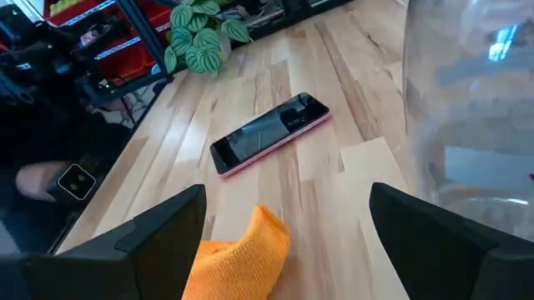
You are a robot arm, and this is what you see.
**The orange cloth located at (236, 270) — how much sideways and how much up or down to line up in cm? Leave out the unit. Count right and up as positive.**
-3.0, -8.3

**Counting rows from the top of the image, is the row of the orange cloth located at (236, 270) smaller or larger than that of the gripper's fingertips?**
larger

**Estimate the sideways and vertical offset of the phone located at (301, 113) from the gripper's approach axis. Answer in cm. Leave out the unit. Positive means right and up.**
3.6, -2.2

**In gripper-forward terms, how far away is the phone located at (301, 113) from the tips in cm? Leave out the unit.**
24.8

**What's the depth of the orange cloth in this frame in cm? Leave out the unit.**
18.0

